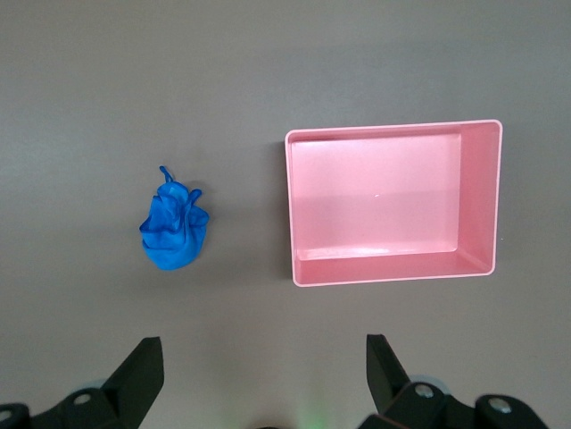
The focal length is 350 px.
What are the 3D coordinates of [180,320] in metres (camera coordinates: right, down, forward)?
(-0.206, 0.200, 0.661)

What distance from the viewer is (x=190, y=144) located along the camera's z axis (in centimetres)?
59.8

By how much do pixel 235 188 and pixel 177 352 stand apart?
0.34 m

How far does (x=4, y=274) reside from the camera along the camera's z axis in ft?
2.10

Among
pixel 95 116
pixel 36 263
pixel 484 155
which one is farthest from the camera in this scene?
pixel 36 263

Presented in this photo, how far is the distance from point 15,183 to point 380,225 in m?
0.66

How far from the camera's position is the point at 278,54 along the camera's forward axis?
0.57 meters

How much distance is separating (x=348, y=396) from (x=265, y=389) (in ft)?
0.55

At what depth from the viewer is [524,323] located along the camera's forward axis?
0.67m

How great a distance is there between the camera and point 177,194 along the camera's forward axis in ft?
1.92

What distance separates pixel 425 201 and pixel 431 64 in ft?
0.76

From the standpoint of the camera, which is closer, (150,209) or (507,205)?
(150,209)

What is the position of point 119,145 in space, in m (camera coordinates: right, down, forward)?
(-0.293, -0.123, 0.597)

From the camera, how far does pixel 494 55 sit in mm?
572

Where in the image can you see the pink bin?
[482, 197]

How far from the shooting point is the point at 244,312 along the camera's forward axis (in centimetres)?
65.8

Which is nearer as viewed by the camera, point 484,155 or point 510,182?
point 484,155

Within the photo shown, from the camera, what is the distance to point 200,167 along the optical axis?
1.989ft
